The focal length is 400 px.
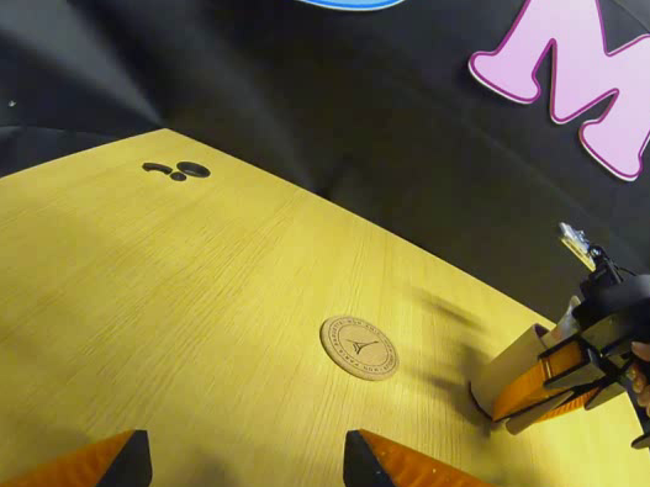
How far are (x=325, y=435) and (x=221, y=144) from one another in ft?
1.901

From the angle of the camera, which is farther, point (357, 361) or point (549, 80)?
point (549, 80)

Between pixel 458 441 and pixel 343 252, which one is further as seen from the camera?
pixel 343 252

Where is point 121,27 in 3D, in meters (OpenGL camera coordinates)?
(-0.328, 0.439, -0.525)

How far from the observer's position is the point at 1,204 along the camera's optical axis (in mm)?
308

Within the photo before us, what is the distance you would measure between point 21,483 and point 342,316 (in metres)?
0.369

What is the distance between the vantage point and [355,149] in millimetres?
636

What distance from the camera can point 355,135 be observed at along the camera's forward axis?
620 mm

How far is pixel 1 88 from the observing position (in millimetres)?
458

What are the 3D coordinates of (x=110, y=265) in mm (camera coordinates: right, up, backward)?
(-194, -21, -321)

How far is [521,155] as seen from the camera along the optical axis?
57.0cm

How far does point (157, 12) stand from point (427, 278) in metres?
0.676

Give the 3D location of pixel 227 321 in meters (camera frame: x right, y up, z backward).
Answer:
(-0.085, -0.078, -0.335)

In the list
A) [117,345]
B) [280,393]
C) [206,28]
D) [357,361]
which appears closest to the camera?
[117,345]

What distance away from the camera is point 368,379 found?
35.0cm

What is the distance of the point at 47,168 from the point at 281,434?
444mm

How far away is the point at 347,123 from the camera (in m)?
0.612

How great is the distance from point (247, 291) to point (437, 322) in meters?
0.274

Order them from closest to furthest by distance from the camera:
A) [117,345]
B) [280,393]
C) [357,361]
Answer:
1. [117,345]
2. [280,393]
3. [357,361]

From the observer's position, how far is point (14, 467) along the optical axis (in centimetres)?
13.2

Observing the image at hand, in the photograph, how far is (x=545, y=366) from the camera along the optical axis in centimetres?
32.0

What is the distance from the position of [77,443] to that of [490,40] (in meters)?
0.690

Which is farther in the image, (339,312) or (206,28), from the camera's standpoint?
(206,28)
